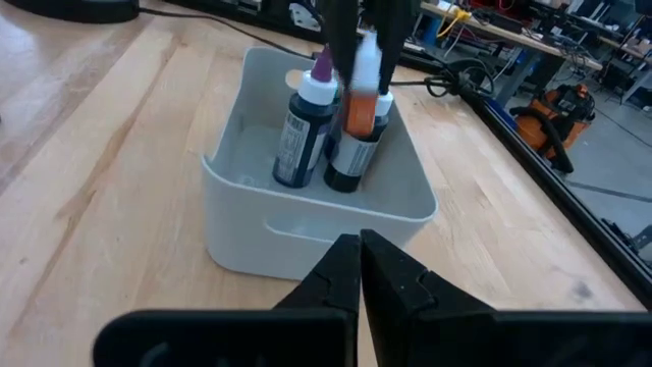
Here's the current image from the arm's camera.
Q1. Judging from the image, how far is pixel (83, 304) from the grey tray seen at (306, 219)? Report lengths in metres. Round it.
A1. 0.13

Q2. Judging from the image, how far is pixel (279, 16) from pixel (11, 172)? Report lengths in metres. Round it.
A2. 0.48

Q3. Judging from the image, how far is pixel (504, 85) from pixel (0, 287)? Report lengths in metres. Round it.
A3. 3.26

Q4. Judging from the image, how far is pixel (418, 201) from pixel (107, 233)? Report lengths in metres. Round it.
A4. 0.20

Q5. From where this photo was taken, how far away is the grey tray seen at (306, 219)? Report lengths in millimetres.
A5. 180

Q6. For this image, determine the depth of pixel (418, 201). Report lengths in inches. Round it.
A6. 9

